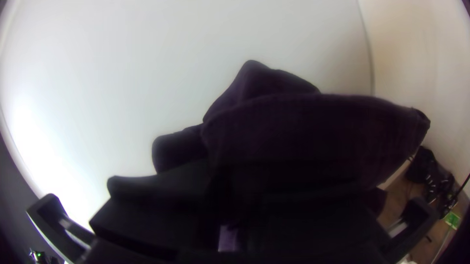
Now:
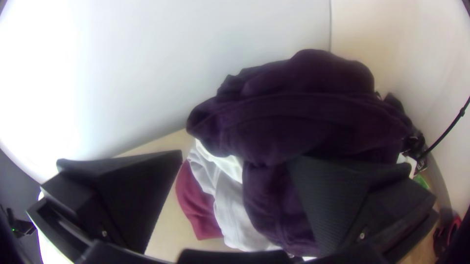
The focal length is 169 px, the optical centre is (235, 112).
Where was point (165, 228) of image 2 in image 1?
out of view
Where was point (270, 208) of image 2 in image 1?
moved
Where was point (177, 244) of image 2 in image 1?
out of view
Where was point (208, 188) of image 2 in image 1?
out of view
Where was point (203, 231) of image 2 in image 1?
out of view
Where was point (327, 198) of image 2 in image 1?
on the gripper
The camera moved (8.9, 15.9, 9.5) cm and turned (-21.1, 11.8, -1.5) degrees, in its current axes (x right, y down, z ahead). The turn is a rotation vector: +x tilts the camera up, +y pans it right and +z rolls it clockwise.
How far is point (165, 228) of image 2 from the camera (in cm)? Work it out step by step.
In image 1: out of view, so can't triangulate
Depth ≈ 25.8 cm
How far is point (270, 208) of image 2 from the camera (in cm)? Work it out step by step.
In image 1: it moved, so can't triangulate
Depth ≈ 9.6 cm
